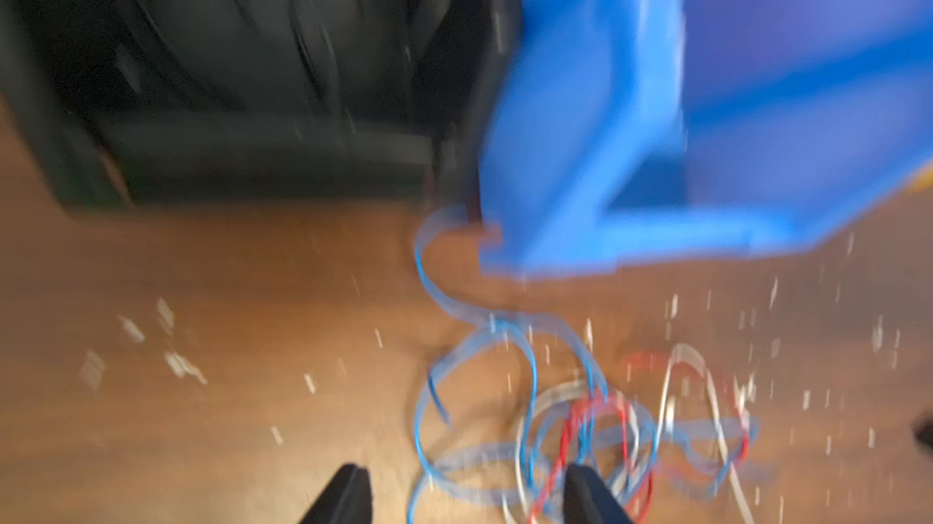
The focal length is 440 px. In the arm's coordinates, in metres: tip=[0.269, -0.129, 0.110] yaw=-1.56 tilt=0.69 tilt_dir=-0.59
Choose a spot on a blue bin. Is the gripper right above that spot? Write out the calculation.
Blue bin: pixel (745, 72)
Where the gripper would land: (365, 377)
Gap right in the picture ≈ 0.168 m
Gap up in the picture ≈ 0.129 m
Picture right, in the arm's axes = (cos(yaw), sin(yaw)) = (cos(-1.56), sin(-1.56)) = (0.011, -1.000)
Picture up, in the arm's axes = (-sin(yaw), cos(yaw)) = (1.000, 0.011)
Move = gap right · picture right + gap up · picture up = 0.168 · (0.011, -1.000) + 0.129 · (1.000, 0.011) = (0.131, -0.167) m
Target = tip + move = (0.269, -0.129) + (0.131, -0.167) = (0.400, -0.296) m
Distance to move = √(0.131² + (-0.167)²) = 0.212 m
Lined up (within 0.02 m)? 0.212 ≥ 0.02, so no
